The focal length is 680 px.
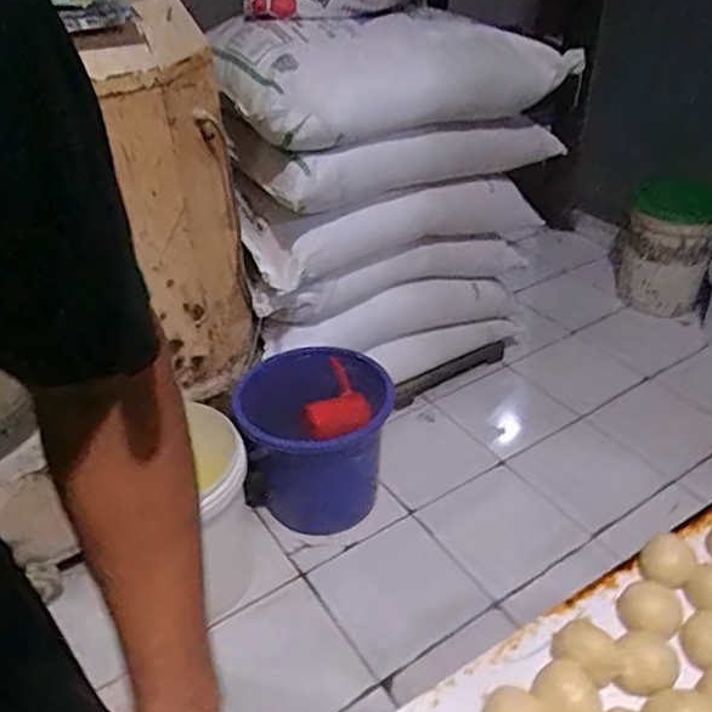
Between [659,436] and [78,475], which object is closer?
[78,475]

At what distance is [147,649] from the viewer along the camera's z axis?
416 millimetres

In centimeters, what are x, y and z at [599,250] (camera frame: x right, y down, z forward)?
(87.7, -37.8, 242.9)

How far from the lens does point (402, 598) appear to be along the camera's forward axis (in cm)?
141.7

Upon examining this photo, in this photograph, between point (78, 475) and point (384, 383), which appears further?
point (384, 383)

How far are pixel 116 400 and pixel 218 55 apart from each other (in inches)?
47.95

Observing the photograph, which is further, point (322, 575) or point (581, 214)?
point (581, 214)

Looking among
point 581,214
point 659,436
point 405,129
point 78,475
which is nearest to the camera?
point 78,475

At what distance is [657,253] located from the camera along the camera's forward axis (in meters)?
2.104

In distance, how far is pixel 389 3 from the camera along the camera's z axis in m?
1.465

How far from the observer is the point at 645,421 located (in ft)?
5.823

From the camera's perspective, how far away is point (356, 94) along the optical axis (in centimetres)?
153.3

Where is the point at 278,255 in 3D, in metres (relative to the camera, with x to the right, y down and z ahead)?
(-0.169, -0.220, 1.499)

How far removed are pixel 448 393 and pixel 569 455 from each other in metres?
0.399

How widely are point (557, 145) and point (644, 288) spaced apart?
2.462 ft

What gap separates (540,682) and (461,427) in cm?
137.3

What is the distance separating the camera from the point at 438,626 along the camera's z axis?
1.366m

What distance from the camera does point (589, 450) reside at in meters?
1.761

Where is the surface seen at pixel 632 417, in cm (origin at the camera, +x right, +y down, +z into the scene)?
(73.7, 16.4, 179.6)

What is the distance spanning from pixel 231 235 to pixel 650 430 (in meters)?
1.166

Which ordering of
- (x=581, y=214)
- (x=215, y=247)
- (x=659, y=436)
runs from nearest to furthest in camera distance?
(x=215, y=247) → (x=659, y=436) → (x=581, y=214)

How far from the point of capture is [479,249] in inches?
73.52

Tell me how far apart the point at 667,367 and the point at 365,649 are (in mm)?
1176
